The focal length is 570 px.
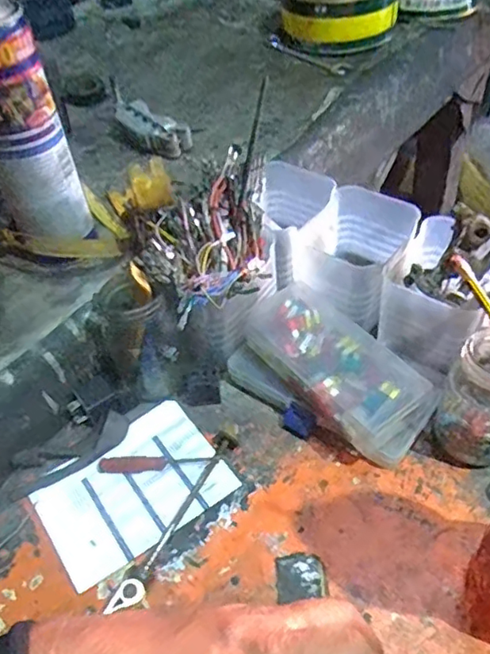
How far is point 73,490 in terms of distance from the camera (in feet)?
1.502

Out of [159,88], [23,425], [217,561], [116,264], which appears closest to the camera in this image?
[217,561]

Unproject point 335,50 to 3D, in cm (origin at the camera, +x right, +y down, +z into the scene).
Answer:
(12.3, -36.9, 79.7)

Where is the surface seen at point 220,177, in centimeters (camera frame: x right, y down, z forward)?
(-2.0, -12.8, 50.6)

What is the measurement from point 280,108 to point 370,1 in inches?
8.75

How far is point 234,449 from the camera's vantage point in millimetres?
465

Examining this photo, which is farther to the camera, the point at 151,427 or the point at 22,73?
the point at 151,427

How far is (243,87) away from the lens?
76.5cm

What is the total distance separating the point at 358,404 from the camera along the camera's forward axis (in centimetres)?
45.4

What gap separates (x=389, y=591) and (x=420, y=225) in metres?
0.306

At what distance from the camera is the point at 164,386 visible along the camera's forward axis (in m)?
0.513

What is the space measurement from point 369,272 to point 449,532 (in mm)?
221

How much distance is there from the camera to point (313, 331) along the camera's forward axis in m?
0.504

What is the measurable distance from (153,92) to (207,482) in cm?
52.5

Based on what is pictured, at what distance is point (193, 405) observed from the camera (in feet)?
1.653

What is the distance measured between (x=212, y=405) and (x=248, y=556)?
141 mm

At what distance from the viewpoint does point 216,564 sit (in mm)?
405

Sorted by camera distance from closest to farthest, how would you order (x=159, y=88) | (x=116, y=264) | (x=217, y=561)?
1. (x=217, y=561)
2. (x=116, y=264)
3. (x=159, y=88)

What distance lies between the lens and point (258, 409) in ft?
1.644

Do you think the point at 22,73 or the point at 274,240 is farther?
the point at 274,240

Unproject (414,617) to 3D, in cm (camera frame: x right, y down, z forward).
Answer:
(11.3, 19.4, 36.8)

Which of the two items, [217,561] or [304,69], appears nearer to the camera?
[217,561]

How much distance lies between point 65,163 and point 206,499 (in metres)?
0.294
